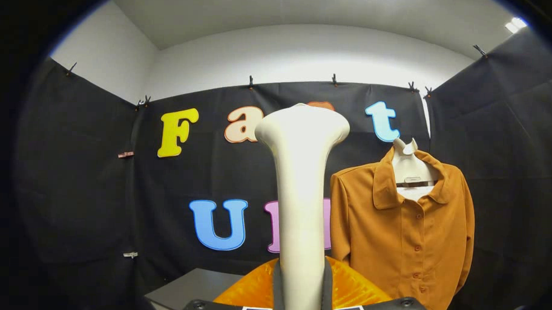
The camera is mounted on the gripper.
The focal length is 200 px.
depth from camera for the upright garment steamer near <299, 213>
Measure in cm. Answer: I'd say 11.8 cm.
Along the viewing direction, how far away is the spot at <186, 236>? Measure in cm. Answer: Roughly 91.2 cm from the viewpoint.
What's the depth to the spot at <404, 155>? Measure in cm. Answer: Its depth is about 43.7 cm.
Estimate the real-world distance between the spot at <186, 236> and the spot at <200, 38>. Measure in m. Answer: ~1.716 m
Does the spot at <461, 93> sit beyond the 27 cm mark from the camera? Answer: Yes.
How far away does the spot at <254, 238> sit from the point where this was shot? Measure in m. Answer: 0.902 m from the camera.
